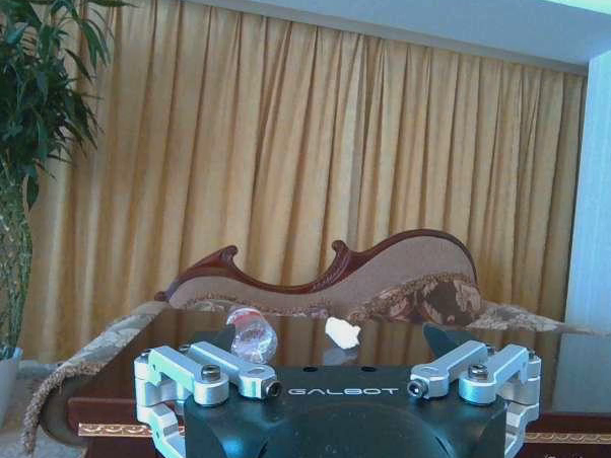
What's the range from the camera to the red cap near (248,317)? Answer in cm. 59.2 cm
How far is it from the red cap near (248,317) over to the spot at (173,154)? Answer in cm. 213.7 cm
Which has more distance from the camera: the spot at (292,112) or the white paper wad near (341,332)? The spot at (292,112)
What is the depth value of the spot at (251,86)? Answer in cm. 256.9 cm
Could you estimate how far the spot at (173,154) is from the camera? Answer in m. 2.507 m
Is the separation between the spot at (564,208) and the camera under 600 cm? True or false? True
